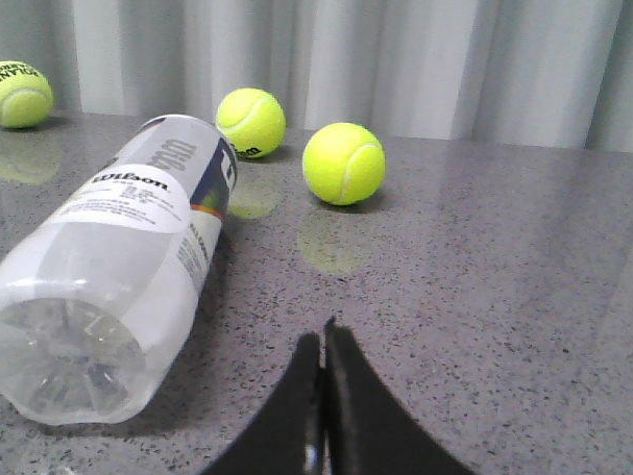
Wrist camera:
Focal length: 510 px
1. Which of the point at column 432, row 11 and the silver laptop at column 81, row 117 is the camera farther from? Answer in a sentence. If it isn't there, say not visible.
not visible
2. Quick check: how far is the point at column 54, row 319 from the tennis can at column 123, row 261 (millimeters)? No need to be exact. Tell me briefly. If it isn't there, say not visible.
Around 30 mm.
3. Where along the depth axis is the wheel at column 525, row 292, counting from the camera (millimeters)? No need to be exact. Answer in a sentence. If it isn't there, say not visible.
not visible
